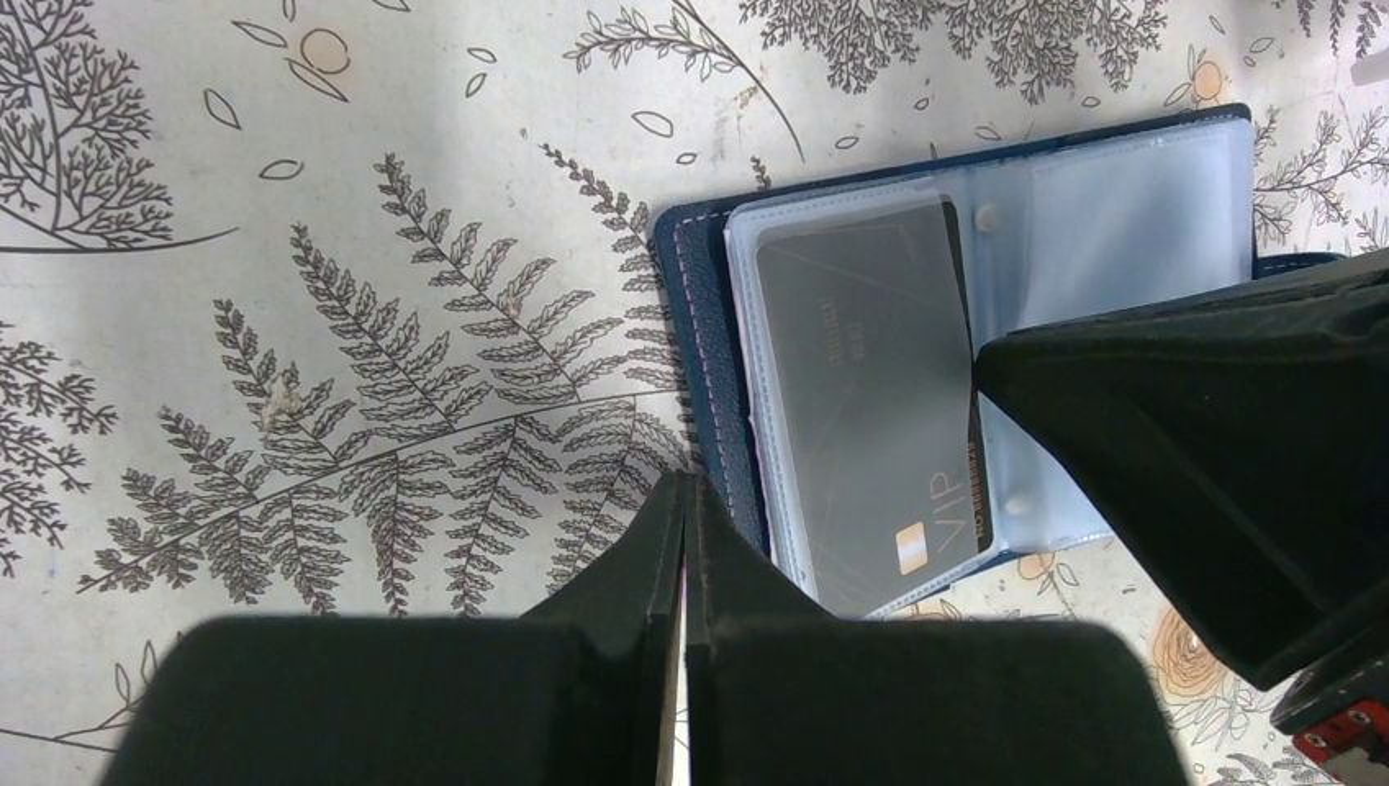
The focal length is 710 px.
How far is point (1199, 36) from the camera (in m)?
0.18
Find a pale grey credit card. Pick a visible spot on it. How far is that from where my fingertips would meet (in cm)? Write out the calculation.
Where the fingertips would meet: at (687, 489), depth ≈ 14.9 cm
Pale grey credit card: at (865, 277), depth ≈ 15.1 cm
Forward = object depth - fingertip depth = 15.1 - 14.9 = 0.2 cm
Right of the fingertips ≈ 3.8 cm
Down from the fingertips ≈ -4.5 cm
Total distance = √(forward² + right² + down²) = √(0.2² + 3.8² + (-4.5)²) = 5.9 cm
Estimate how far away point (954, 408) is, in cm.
16.4
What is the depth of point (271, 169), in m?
0.12
